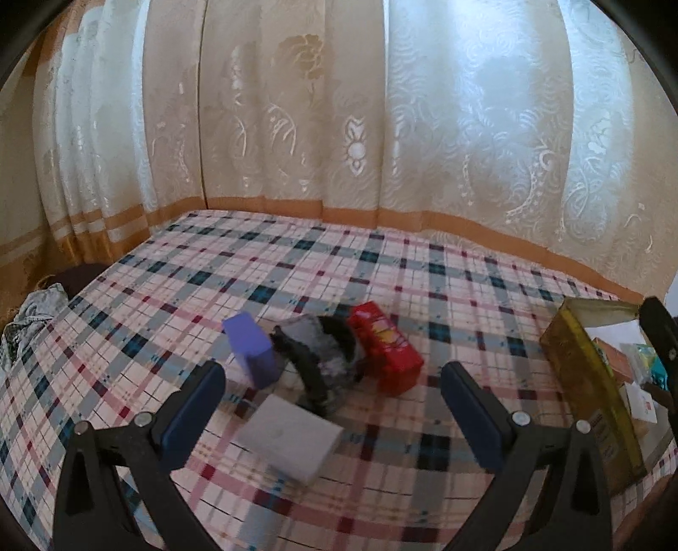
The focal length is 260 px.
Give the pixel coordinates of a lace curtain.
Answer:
(339,127)

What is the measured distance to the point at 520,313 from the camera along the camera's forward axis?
234 mm

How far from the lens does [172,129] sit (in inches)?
12.71

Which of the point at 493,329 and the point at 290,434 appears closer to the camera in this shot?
the point at 290,434

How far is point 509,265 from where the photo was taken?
314 mm

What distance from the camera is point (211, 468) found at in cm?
11.4

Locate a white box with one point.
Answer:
[293, 436]

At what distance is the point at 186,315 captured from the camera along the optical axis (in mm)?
215

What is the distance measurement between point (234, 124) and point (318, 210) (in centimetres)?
19.7

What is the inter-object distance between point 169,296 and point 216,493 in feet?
0.660

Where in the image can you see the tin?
(593, 381)

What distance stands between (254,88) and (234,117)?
0.183ft

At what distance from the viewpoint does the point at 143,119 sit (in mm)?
293

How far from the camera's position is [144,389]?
149 millimetres

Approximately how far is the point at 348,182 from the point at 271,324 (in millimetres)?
232

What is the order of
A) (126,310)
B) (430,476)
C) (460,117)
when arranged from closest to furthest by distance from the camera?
1. (430,476)
2. (126,310)
3. (460,117)

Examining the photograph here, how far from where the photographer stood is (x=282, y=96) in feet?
0.933

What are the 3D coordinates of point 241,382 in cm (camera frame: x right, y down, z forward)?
(-6.3, 6.5, 16.7)

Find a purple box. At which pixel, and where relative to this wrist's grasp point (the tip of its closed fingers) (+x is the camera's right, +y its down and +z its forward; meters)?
(252, 352), offset (-0.046, 0.001, 0.013)

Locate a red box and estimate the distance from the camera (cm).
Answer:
[383, 349], 15.6 cm

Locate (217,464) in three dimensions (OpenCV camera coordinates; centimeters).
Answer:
(-6.8, 10.3, 11.7)

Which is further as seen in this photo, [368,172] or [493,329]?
[368,172]
